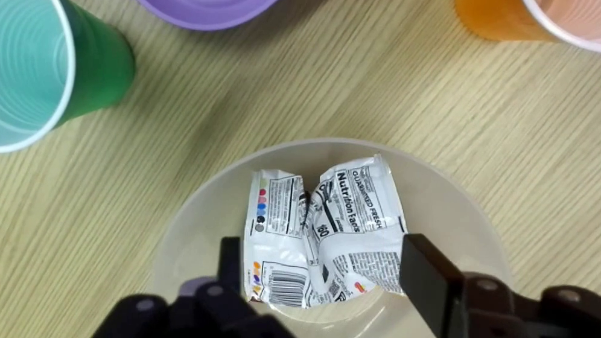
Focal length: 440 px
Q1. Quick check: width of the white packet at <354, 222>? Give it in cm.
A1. roughly 5.9 centimeters

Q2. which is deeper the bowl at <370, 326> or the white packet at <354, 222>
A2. the bowl

